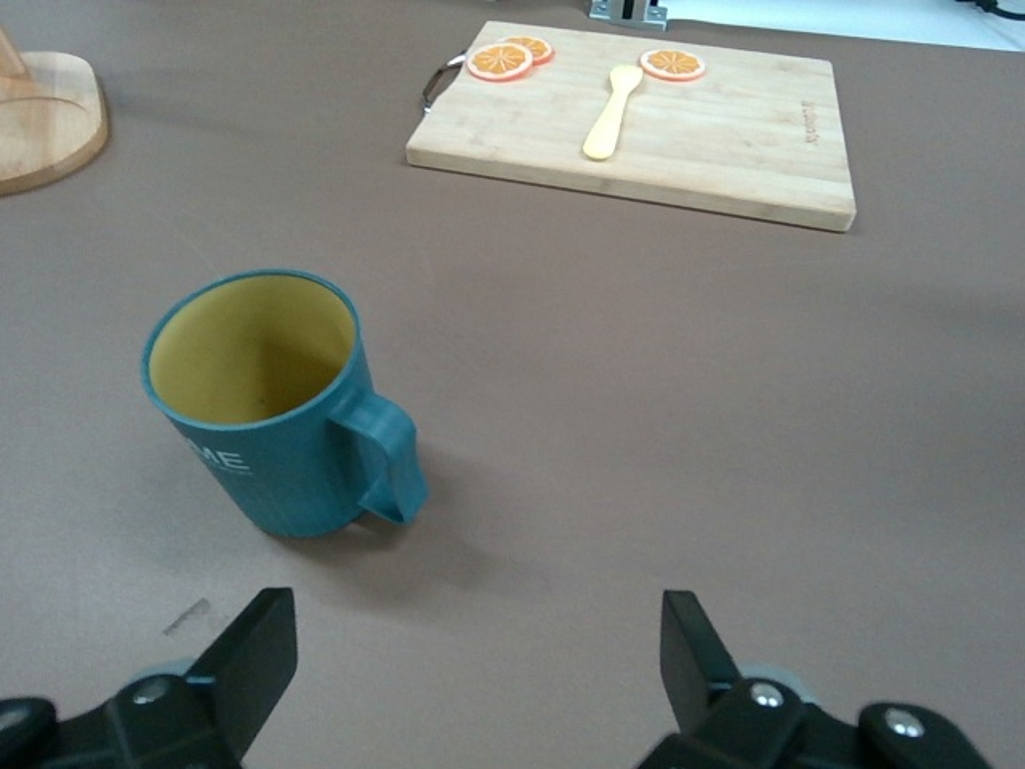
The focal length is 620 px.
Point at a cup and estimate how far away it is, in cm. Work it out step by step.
Position in the image: (253, 364)
Opposite edges: (216, 283), (339, 525)
Apparent size = √((339 − 216)² + (525 − 283)²) = 271 px
Real size ≈ 12.0 cm
Distance = focal length × real size ÷ apparent size = 620 × 12.0 ÷ 271 = 27.5 cm
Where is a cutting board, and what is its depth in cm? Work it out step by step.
Position in the image: (742, 140)
Opposite edges: (449, 86), (844, 148)
Apparent size = √((844 − 449)² + (148 − 86)²) = 400 px
Real size ≈ 32.3 cm
Distance = focal length × real size ÷ apparent size = 620 × 32.3 ÷ 400 = 50.1 cm
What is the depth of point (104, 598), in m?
0.273
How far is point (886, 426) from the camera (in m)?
0.337
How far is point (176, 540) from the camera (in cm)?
29.1
